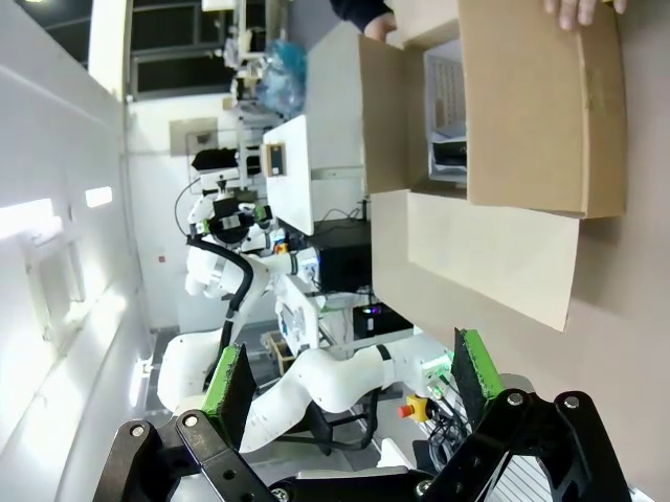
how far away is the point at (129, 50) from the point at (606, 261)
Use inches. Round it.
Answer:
236 in
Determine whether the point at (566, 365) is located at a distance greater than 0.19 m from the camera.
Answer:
yes
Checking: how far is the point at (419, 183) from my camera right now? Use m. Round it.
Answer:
0.64 m
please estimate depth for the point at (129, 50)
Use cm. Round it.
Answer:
436 cm
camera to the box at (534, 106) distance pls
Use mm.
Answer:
330 mm
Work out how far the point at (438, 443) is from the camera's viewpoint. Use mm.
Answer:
988 mm
